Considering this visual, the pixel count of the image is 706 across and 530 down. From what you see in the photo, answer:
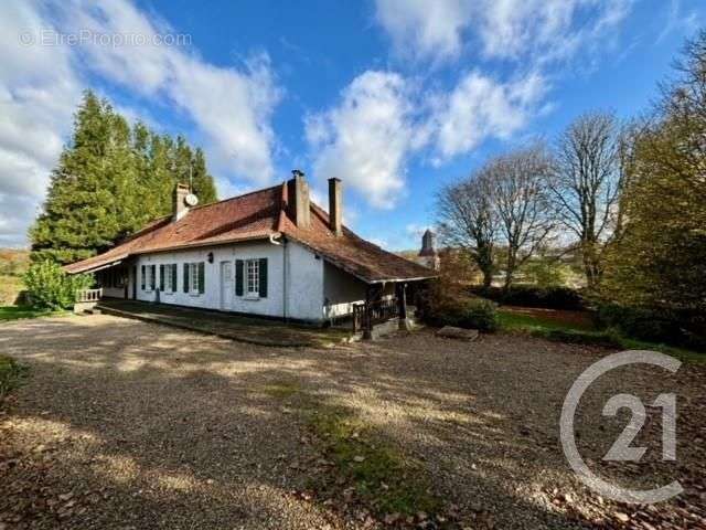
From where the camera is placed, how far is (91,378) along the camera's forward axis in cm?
638

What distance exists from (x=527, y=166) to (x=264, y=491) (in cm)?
2592

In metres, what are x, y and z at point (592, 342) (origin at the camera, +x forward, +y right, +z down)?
(10.38, 7.65, 2.48)

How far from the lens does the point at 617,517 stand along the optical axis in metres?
2.96

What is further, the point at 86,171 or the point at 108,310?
the point at 86,171

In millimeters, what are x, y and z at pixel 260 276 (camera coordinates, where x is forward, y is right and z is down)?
(12953, -3667, 461)

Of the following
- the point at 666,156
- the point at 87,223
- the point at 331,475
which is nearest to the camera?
the point at 331,475

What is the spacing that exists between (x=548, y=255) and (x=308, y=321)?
19.3m

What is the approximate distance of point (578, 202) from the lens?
21641 mm

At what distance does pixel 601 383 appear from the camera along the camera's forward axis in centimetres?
673

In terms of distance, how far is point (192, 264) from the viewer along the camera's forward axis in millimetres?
15555

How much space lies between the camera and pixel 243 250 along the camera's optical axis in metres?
13.5

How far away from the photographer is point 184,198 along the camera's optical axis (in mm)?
20719

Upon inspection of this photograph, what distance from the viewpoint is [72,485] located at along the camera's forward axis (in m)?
3.27

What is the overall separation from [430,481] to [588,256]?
19993 mm

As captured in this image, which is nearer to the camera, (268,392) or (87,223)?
(268,392)

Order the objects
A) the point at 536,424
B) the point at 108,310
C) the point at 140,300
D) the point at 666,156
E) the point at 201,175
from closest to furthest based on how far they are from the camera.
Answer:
1. the point at 536,424
2. the point at 666,156
3. the point at 108,310
4. the point at 140,300
5. the point at 201,175

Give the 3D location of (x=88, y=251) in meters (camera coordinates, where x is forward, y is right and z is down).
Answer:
(23.72, -19.26, -1.01)

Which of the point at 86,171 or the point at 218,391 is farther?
the point at 86,171

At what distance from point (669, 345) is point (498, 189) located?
15.7 m

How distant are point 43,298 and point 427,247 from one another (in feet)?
105

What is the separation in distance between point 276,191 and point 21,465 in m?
13.5

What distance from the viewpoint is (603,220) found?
2052 cm
